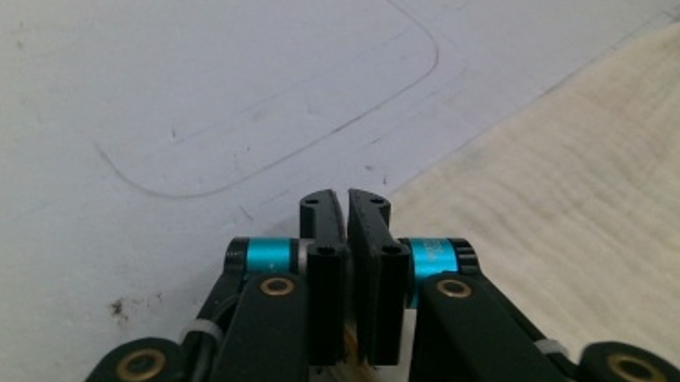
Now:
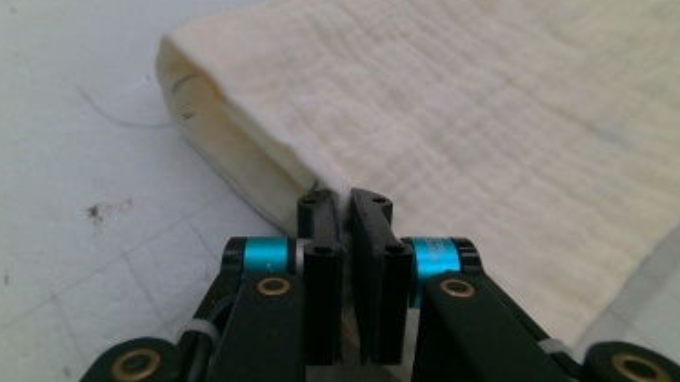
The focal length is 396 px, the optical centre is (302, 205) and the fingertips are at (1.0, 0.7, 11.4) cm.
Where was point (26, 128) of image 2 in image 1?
[35, 196]
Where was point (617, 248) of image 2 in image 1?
out of view
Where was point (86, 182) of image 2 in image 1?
[107, 269]
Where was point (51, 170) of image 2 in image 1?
[66, 252]
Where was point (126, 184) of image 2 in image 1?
[154, 272]
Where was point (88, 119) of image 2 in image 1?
[107, 185]
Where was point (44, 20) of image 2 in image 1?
[55, 59]
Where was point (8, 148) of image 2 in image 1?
[14, 222]
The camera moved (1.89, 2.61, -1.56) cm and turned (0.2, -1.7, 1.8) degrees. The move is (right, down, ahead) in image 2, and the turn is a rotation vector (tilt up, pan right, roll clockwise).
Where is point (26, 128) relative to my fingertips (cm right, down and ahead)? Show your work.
In image 1: (35, 196)
Lens distortion: small
Without the rotation = (35, 196) rotated by (-0.2, 1.7, -1.8) degrees = (52, 206)
Parallax in y = 206 − 128 = 78 px
Pixels from centre = 206 − 205 = 1 px
Depth = (focal length × move down − pixels from centre × move ahead) / parallax = (396 × 2.61 − 1 × (-1.56)) / 78 = (1033.56 − (-1.56)) / 78 = 1035.12 / 78 = 13.3 cm
Right of the camera = (x − centre x) × depth / focal length = (26 − 302) × 13.3 / 396 = -9.3 cm
Down from the camera = (y − centre y) × depth / focal length = (128 − 205) × 13.3 / 396 = -2.6 cm
From the fingertips = (right, down, depth) − fingertips = (-9.3, -2.6, 13.3) − (1.0, 0.7, 11.4) = (-10.3, -3.3, 1.9) cm
Is that point where the fingertips would close? no
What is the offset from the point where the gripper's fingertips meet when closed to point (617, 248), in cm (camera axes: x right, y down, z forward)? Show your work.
In image 1: out of view, so can't triangulate
Depth by eye ≈ 12.2 cm
Right of the camera = (x − centre x) × depth / focal length = (617 − 302) × 12.2 / 396 = 9.7 cm
Down from the camera = (y − centre y) × depth / focal length = (248 − 205) × 12.2 / 396 = 1.3 cm
From the fingertips = (right, down, depth) − fingertips = (9.7, 1.3, 12.2) − (1.0, 0.7, 11.4) = (8.7, 0.6, 0.8) cm
Is that point where the fingertips would close? no
